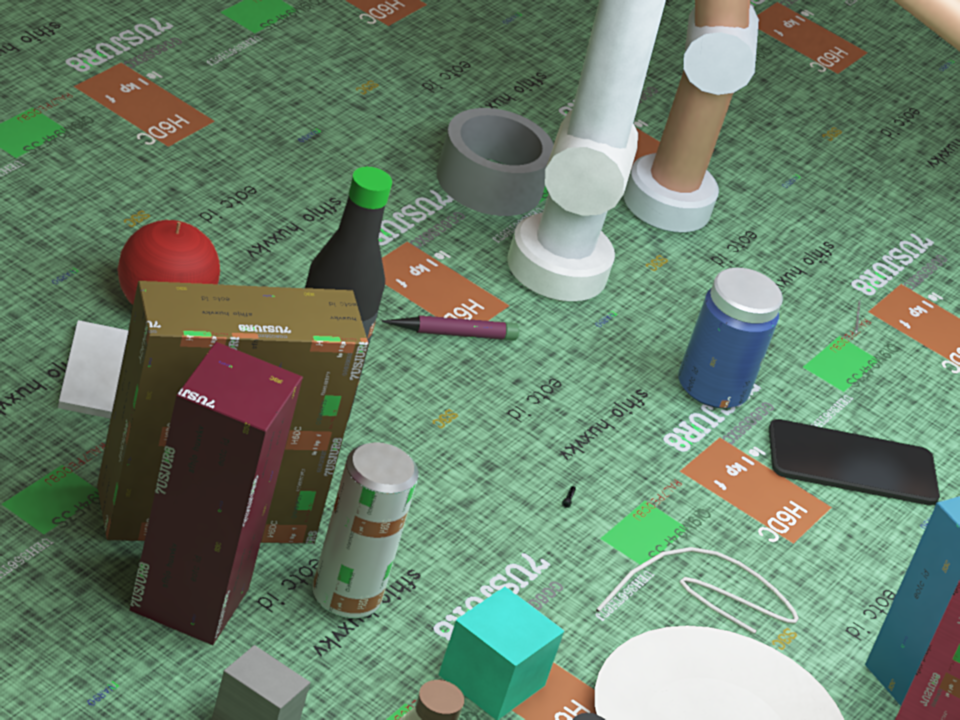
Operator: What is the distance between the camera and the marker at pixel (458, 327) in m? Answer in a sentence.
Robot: That's 2.40 metres.
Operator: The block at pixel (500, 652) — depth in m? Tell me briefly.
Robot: Approximately 2.05 metres.
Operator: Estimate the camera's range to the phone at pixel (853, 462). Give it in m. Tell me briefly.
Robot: 2.39 metres or so.
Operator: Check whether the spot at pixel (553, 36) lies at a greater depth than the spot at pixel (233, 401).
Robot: yes
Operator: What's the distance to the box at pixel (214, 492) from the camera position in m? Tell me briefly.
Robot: 1.98 metres or so.
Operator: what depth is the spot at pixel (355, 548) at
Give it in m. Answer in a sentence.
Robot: The spot at pixel (355, 548) sits about 2.07 metres away.
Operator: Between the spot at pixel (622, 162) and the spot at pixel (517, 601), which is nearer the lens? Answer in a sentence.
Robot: Pretty sure it's the spot at pixel (517, 601).
